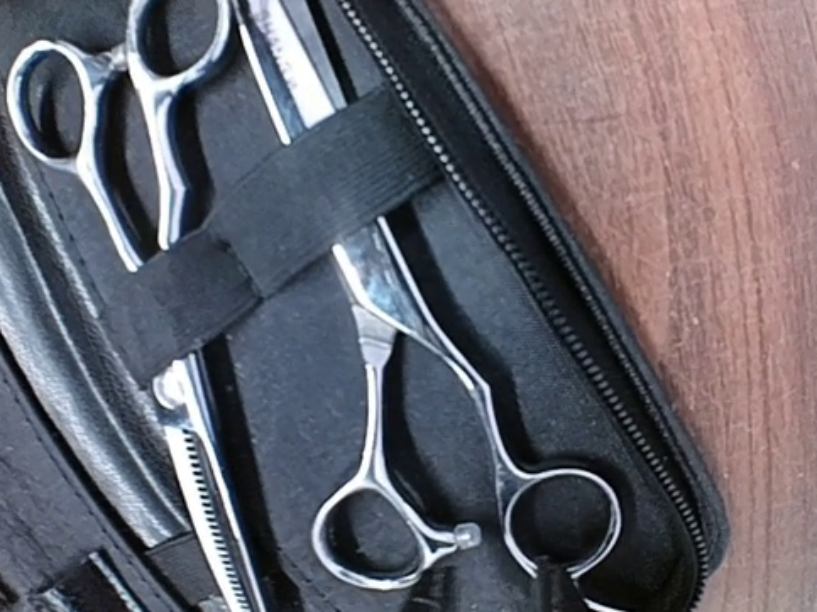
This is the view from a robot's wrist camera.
Input: Because of the scissors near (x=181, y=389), which side of the frame is the risky lane, left or right?
Output: left
Input: Of right or left, which half of the picture lacks the part of the black case near (x=54, y=435)?
Output: right
Input: Taking min over x of the image's centre point and the scissors, which would be picked, the object or the centre?
Output: the object
Input: Suppose a robot must pull the black case near (x=54, y=435), not push it, so it ends up further off-centre in the image. Which side of the black case near (x=54, y=435) should the gripper hold, right or left?
Output: left
